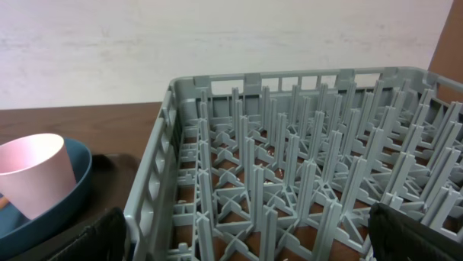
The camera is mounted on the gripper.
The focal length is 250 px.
From the wrist camera, does the pink cup show up left or right of the gripper?
Answer: left
Please tell me the depth of the pink cup as seen from the camera. Give it in meters. Leave out the unit.
Answer: 0.253
